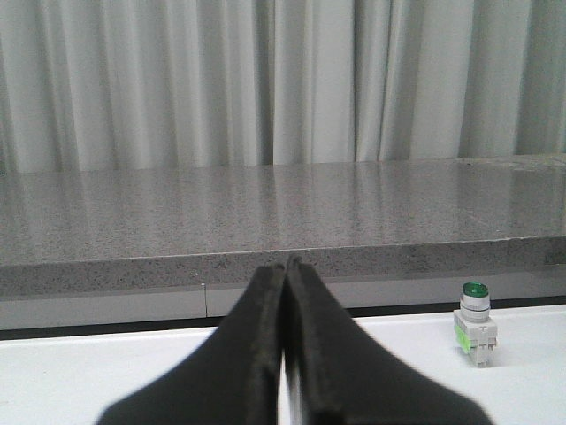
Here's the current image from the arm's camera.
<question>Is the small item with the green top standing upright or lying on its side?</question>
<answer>Standing upright</answer>
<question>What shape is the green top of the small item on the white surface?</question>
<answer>Round, like a short cylinder</answer>
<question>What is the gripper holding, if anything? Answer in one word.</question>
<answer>Nothing</answer>
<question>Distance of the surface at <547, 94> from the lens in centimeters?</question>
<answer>118.8 cm.</answer>
